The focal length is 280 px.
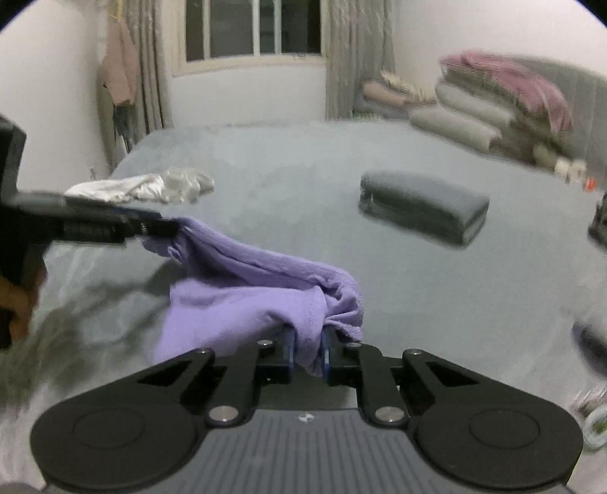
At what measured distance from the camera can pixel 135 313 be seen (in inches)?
9.49

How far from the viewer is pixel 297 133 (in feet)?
3.391

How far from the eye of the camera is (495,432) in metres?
0.042

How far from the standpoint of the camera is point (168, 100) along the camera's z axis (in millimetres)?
1880

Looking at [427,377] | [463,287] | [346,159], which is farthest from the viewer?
[346,159]

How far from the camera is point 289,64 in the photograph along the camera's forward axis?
212.2 centimetres

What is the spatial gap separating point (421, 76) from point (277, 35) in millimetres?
1410

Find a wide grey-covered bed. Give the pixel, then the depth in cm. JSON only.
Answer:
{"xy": [303, 160], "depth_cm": 68.7}

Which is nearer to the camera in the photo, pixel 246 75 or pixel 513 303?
pixel 513 303

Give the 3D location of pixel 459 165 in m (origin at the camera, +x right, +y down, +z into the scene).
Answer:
(0.486, -0.309, 0.755)

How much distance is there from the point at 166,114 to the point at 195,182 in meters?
2.067

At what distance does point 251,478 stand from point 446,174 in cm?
76.8

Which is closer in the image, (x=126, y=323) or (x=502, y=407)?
(x=502, y=407)

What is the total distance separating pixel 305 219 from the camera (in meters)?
0.407

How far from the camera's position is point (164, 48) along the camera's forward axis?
1635 mm

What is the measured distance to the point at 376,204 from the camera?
1.371 ft

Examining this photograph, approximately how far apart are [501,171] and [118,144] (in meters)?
2.525

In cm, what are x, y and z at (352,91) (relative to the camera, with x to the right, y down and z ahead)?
(44.4, -161.3, 227.1)

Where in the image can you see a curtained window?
[254, 30]
